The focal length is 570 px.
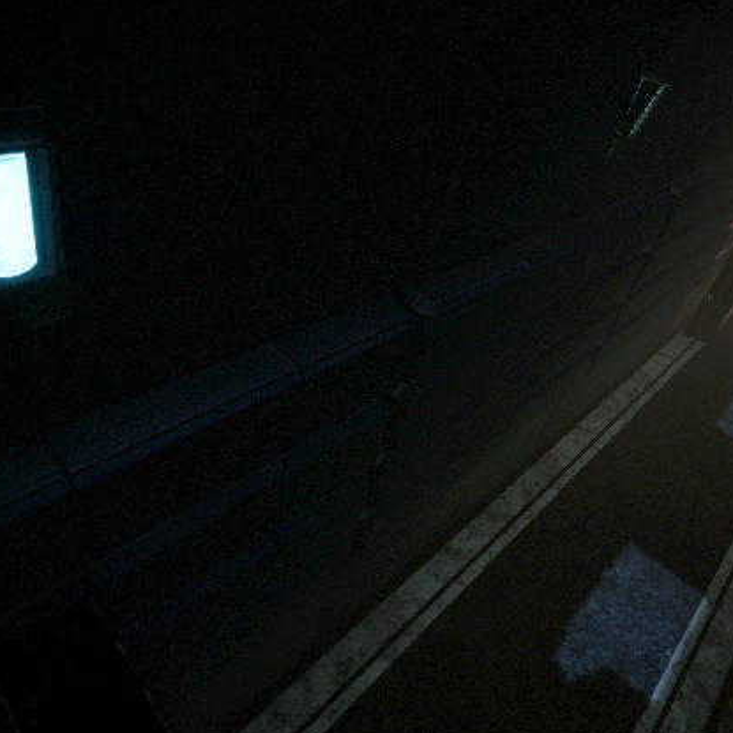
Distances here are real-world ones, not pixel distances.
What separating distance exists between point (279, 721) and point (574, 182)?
7.42 meters

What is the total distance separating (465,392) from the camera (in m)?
6.26

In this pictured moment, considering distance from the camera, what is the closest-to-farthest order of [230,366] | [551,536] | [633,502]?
[230,366], [551,536], [633,502]

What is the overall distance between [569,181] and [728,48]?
135 inches

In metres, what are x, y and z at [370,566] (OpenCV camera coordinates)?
(0.04, 2.75, 8.04)

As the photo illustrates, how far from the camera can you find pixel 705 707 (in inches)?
345

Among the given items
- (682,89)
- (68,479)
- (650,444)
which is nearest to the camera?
(68,479)

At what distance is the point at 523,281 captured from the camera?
568cm

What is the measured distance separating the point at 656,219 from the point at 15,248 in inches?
325

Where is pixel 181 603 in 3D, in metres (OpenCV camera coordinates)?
(-1.41, 1.79, 4.37)

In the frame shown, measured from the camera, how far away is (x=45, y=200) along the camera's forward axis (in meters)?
2.04

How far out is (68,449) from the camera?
2.89 m

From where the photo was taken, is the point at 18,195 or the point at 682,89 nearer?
the point at 18,195

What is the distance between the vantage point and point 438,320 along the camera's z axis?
4.77 meters

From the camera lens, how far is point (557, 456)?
40.2 feet

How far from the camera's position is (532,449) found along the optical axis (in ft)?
38.8

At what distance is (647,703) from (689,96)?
835 centimetres

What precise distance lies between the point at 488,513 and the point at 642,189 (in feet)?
20.2

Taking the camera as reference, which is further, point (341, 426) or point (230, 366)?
point (341, 426)

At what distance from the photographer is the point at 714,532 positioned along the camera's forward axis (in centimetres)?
1142

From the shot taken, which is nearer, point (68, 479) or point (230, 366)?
point (68, 479)

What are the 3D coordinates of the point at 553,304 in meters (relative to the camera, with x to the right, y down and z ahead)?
(2.31, -0.78, 7.02)

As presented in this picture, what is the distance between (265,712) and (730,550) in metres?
9.00
